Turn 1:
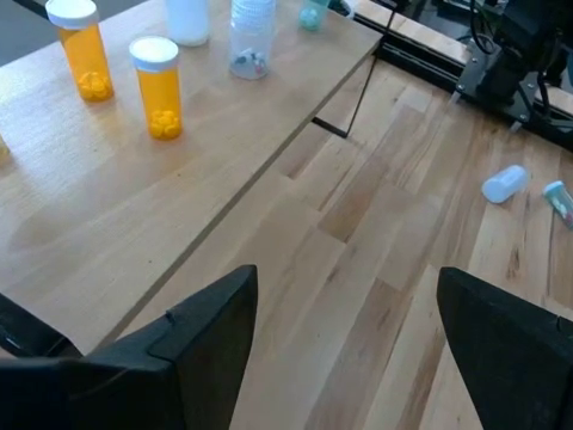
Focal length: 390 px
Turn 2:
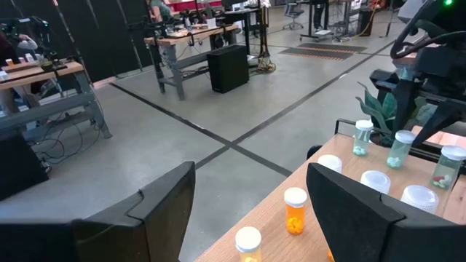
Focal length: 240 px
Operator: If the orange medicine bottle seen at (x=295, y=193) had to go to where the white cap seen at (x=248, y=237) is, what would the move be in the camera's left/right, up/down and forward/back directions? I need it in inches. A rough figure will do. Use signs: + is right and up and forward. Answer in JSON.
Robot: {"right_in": -2, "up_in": -1, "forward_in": -2}
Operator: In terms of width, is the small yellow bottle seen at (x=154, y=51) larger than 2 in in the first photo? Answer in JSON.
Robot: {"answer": false}
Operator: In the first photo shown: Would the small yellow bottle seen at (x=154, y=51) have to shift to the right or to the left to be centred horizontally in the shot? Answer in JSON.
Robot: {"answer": "right"}
